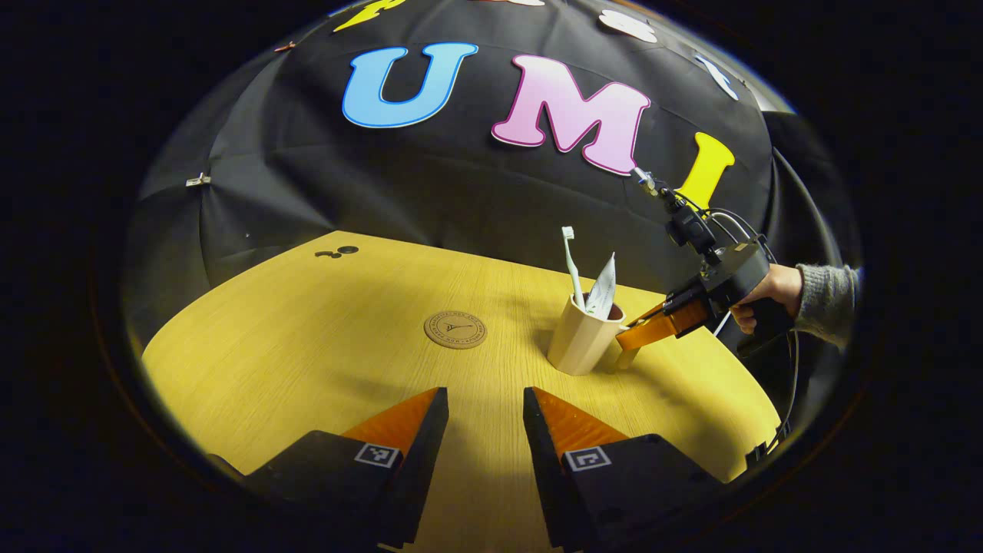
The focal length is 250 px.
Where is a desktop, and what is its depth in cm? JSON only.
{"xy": [307, 330], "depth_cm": 26.1}
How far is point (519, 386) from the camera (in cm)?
26.7
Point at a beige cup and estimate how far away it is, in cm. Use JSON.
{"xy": [581, 338], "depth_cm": 27.1}
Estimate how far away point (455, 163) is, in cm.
50.8
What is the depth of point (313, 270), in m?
0.410
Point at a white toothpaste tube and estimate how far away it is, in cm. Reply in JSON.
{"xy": [603, 280], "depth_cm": 29.6}
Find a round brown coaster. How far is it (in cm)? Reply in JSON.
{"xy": [455, 329], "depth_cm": 35.3}
